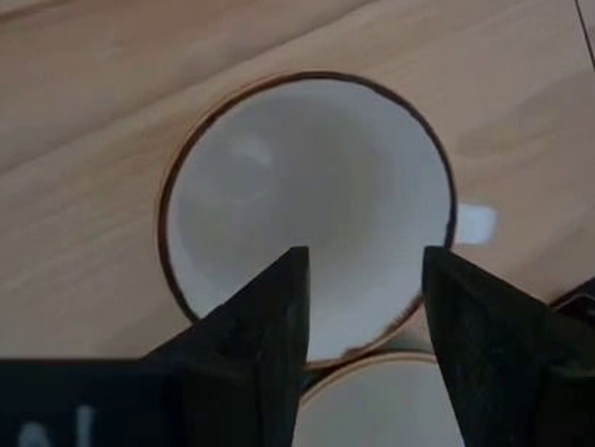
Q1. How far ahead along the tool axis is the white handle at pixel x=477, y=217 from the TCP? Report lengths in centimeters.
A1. 19.0 cm along the approach axis.

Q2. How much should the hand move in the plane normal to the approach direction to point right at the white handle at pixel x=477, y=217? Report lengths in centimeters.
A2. The gripper should go 8.6 cm to the right and 6.9 cm down.

